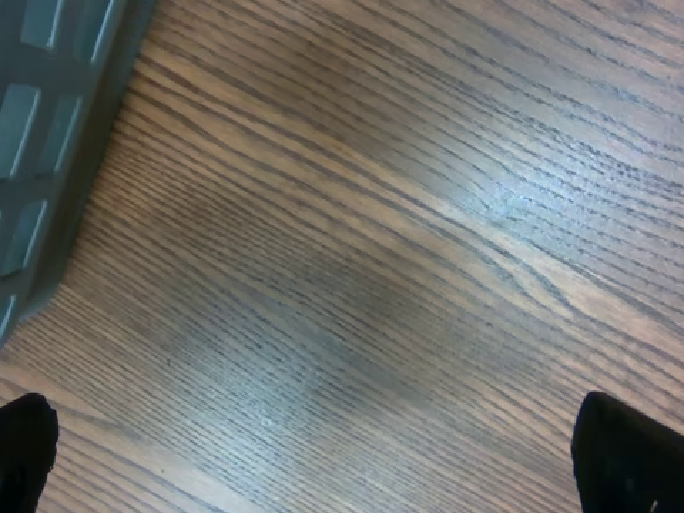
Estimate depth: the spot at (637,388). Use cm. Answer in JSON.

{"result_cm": 18.8}

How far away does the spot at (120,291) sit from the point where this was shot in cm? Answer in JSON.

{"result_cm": 20.0}

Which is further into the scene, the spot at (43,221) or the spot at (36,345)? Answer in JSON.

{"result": "spot at (36,345)"}

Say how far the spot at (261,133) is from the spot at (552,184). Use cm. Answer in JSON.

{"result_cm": 11.3}

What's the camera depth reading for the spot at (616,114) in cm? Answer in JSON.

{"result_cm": 17.3}

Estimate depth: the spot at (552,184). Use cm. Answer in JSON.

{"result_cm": 17.8}

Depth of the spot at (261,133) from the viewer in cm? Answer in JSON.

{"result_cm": 18.4}

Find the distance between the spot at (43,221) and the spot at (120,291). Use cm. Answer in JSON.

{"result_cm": 5.4}

